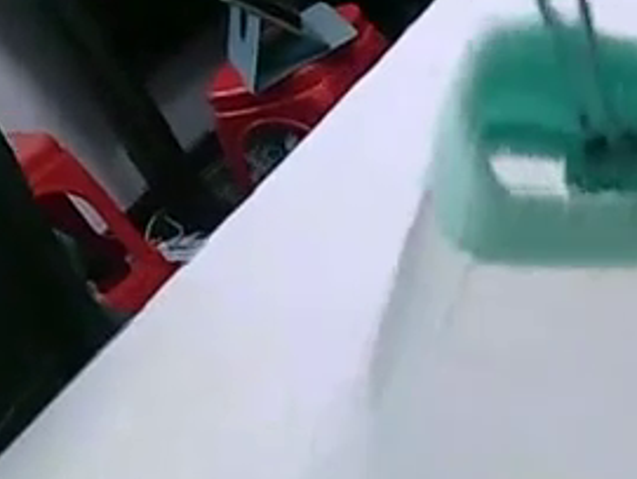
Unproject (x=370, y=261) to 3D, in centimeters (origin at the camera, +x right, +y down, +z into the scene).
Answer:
(2.6, 1.1, 53.5)

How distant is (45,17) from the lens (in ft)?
7.59

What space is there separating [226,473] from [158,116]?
1.80 meters

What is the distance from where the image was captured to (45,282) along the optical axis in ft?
2.40

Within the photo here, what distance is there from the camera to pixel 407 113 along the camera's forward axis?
2.134 feet

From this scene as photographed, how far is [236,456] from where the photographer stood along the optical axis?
1.497 ft

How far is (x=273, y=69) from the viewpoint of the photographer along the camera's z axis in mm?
1853

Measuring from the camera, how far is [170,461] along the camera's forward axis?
0.48m

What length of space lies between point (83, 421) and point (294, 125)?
134.0cm

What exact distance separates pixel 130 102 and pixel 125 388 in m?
1.69

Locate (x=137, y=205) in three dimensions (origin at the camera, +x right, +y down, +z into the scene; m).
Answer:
(-0.380, -0.069, 2.327)

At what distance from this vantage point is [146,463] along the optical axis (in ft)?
1.59

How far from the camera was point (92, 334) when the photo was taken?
76.8 cm

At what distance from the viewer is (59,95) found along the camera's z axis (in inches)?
92.90

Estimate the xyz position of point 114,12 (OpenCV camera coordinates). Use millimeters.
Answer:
(-385, -428, 2143)

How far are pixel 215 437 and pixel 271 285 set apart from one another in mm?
110
